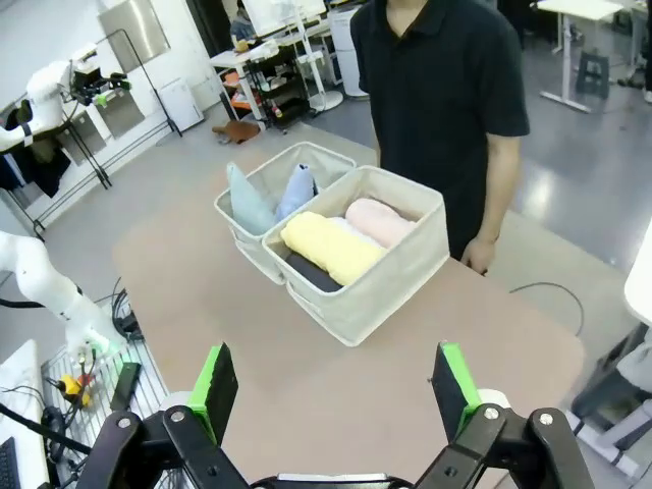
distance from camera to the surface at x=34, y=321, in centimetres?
243.4 centimetres.

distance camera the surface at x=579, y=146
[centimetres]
211.1 centimetres.

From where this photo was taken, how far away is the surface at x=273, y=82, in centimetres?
297.8 centimetres.

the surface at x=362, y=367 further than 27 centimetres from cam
Yes.

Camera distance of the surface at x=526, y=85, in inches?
111.5 inches.

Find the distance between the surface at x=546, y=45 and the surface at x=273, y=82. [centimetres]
336.4 centimetres.

